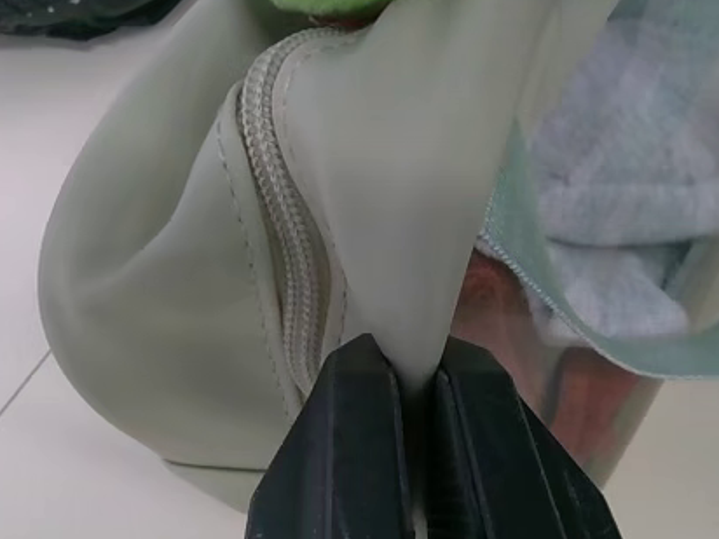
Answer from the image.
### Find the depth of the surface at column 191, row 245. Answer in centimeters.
10.3

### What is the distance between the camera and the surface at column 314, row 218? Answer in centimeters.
9.6

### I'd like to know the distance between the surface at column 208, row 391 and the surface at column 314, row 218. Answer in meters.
0.047

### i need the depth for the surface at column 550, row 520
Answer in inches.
2.4

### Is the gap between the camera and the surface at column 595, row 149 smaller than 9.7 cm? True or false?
False

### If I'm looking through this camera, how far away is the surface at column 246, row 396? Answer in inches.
4.9

